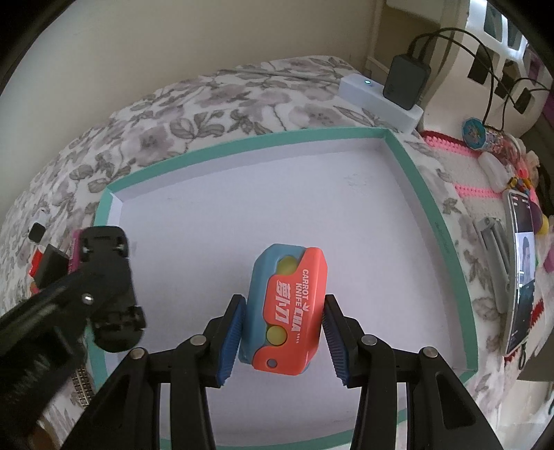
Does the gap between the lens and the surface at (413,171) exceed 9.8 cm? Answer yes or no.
yes
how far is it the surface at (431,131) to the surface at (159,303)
38.7 cm
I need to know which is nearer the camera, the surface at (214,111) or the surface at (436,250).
the surface at (436,250)
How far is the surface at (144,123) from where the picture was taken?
24.3 cm
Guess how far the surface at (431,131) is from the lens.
21.9 cm
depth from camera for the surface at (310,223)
16.5 cm
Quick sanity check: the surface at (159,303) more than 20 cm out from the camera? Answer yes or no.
no
